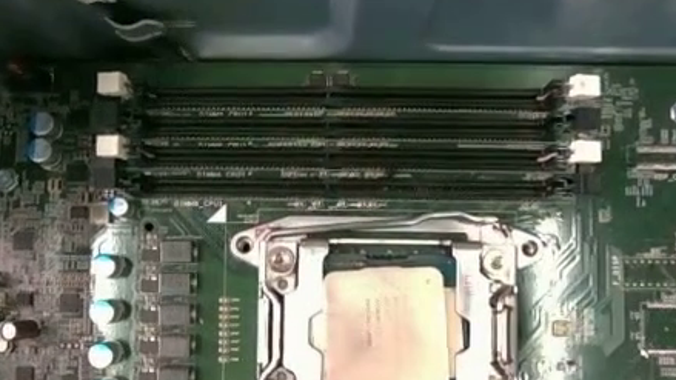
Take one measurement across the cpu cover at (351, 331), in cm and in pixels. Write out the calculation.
True size ≈ 8.3 cm
Edge pixels: (257, 331), (516, 331)
Apparent size = 516 - 257 = 259 px
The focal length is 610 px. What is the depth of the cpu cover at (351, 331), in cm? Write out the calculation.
Distance from the camera = focal length · true size / apparent size = 610 · 8.3 / 259 = 19.5 cm
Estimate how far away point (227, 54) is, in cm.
20.7
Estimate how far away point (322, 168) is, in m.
0.20
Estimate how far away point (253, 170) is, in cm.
20.4
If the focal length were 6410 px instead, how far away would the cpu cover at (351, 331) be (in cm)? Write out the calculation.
Distance from the camera = focal length · true size / apparent size = 6410 · 8.3 / 259 = 205.4 cm
